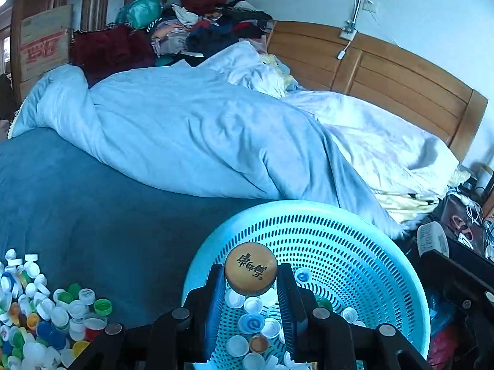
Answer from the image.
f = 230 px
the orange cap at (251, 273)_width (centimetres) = 2.8
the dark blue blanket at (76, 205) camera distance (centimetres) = 43.2
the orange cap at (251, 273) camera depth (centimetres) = 11.5
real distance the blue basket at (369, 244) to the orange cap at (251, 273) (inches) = 12.8
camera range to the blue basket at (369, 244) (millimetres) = 358
